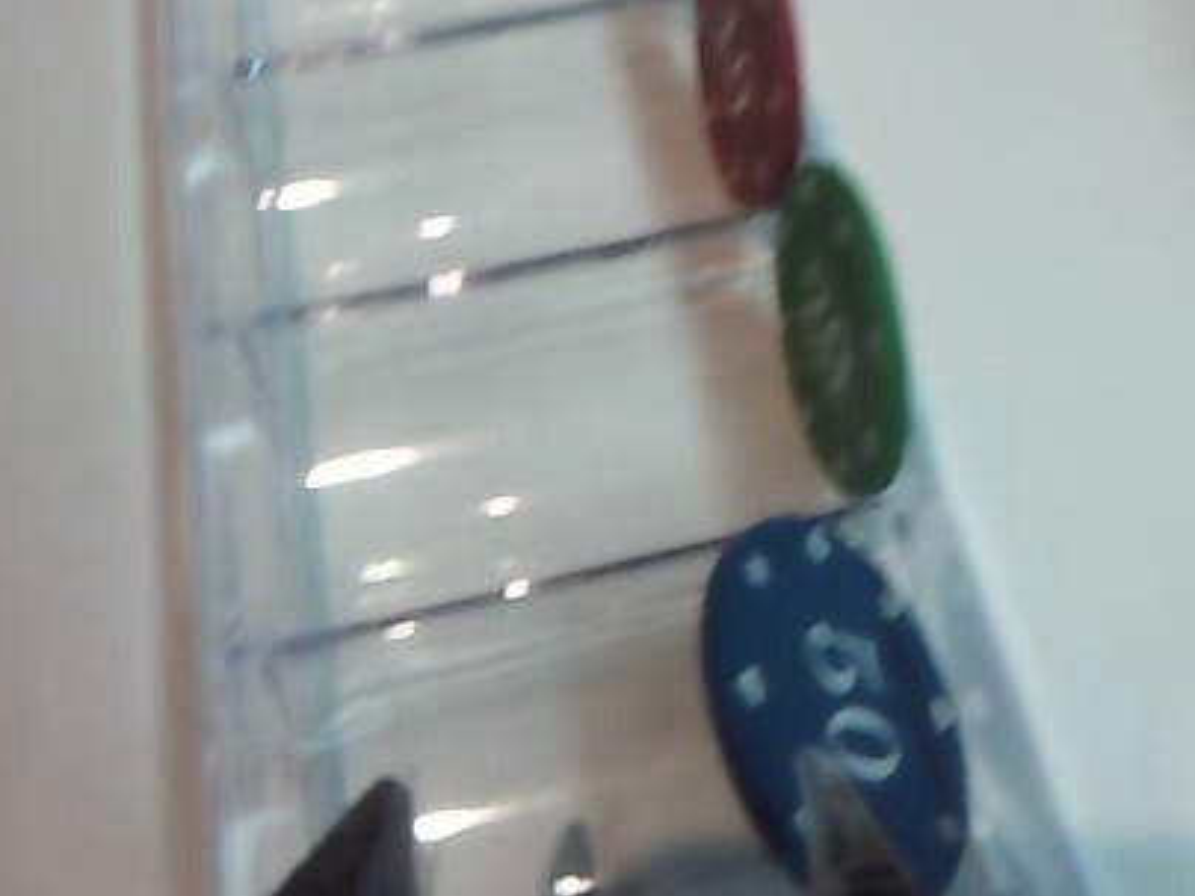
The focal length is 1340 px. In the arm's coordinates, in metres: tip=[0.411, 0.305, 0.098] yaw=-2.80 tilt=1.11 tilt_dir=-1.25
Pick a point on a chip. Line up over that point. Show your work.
Chip: at (832, 705)
Where the gripper would land: (631, 880)
Error right in the picture ≈ 0.018 m
Error up in the picture ≈ 0.011 m
Picture right, in the arm's axes = (cos(yaw), sin(yaw)) = (cos(-2.80), sin(-2.80)) = (-0.942, -0.335)
Picture up, in the arm's axes = (-sin(yaw), cos(yaw)) = (0.335, -0.942)
Move = error right × picture right + error up × picture up = 0.018 × (-0.942, -0.335) + 0.011 × (0.335, -0.942) = (-0.013, -0.016) m
Goal = tip + move = (0.411, 0.305) + (-0.013, -0.016) = (0.398, 0.289) m
Distance to move = √((-0.013)² + (-0.016)²) = 0.021 m
Lined up already (within 0.02 m)? 0.021 ≥ 0.02, so no
